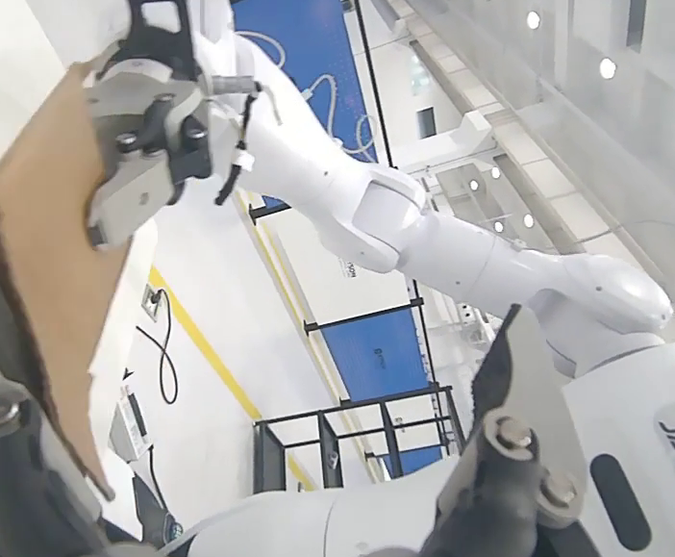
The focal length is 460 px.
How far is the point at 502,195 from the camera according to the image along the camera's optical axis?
20.621 feet

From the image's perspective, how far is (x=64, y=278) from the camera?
0.14m

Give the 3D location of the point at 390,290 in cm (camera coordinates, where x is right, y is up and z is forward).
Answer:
(46.8, -10.4, 424.8)

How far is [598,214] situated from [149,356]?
5354mm

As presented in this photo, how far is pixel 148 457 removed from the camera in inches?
59.60

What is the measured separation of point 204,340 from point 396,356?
2.44 metres

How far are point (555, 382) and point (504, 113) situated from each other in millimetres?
6695

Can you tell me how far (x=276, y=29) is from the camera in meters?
2.76

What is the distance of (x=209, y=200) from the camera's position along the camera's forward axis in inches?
109.64

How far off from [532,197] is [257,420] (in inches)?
185.38

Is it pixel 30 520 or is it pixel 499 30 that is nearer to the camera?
pixel 30 520

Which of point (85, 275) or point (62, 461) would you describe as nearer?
point (62, 461)

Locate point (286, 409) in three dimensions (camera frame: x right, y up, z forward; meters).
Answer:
(-0.360, -0.921, 3.220)

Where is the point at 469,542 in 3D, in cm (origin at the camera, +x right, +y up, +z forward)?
(1.8, -3.6, 6.5)

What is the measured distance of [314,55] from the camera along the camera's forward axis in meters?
2.88

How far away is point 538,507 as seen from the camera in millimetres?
77

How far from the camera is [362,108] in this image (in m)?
3.12

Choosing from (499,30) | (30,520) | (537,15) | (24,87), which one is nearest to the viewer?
(30,520)

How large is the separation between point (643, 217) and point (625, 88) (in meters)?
1.27

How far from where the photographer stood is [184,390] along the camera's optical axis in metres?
1.89

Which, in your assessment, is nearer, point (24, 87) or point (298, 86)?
point (24, 87)

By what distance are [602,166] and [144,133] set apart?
5930 millimetres

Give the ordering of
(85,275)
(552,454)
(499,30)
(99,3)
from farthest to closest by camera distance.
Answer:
(499,30) → (99,3) → (85,275) → (552,454)
